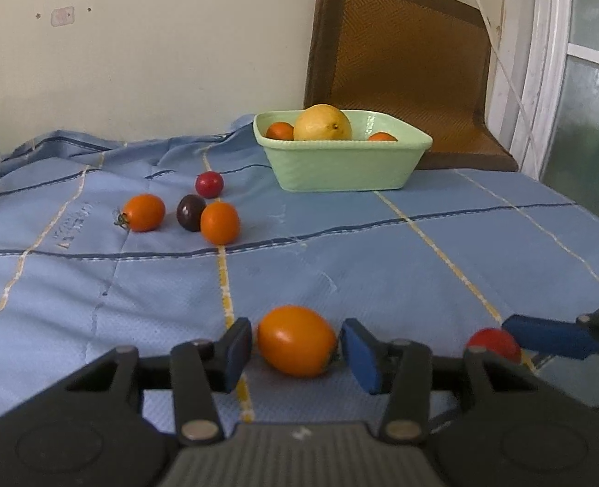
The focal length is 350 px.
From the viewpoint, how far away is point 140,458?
4.8 centimetres

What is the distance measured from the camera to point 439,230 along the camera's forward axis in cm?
27.3

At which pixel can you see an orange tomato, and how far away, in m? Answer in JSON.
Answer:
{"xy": [296, 341], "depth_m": 0.136}

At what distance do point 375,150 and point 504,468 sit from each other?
0.286 m

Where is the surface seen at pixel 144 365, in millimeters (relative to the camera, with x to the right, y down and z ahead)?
(-46, 36, 90)

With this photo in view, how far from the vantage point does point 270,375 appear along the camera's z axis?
145 millimetres

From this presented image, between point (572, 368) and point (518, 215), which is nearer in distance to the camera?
point (572, 368)

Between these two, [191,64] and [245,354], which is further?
[191,64]

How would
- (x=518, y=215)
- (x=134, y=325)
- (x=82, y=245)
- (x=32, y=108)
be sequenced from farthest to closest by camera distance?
(x=32, y=108)
(x=518, y=215)
(x=82, y=245)
(x=134, y=325)

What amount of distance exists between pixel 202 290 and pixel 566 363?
0.226 m

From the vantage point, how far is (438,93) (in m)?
0.518

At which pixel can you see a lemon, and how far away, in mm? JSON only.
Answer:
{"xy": [323, 124], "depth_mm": 349}

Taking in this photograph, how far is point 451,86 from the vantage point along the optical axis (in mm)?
520

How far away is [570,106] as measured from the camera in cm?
43.1

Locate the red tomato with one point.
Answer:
[494, 344]

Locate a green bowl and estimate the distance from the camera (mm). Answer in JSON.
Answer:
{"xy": [339, 165], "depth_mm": 307}

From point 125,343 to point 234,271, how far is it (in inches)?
3.20

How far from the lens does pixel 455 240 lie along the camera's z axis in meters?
0.260

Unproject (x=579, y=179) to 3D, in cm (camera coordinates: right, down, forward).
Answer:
(49.9, -11.6, 45.4)

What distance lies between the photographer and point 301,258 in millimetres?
225

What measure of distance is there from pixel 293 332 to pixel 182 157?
33.7 centimetres
